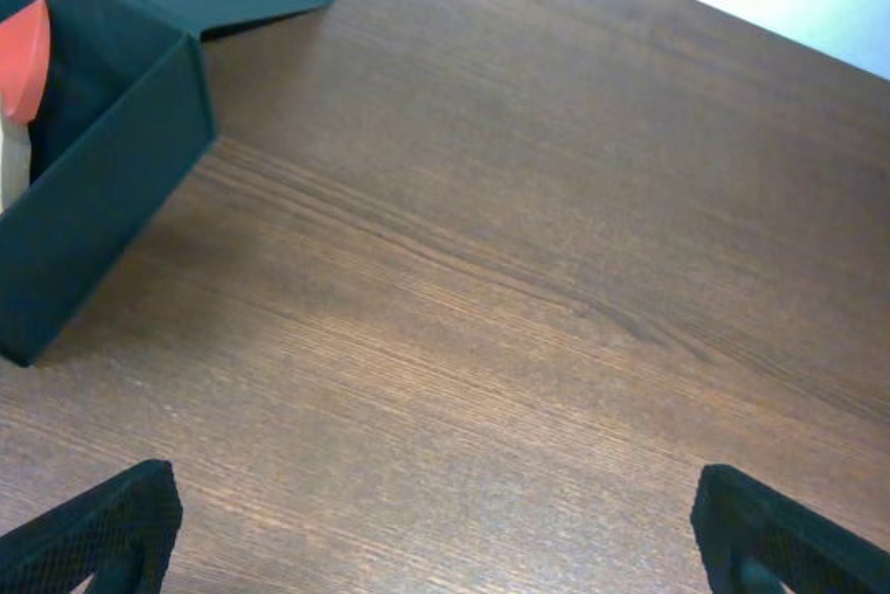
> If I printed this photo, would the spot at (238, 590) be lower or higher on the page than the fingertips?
lower
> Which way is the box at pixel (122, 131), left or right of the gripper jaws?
left
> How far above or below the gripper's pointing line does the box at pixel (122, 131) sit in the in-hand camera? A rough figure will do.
35 mm up
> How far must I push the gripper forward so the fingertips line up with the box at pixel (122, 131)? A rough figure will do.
204 mm
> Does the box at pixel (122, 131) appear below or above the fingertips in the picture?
above
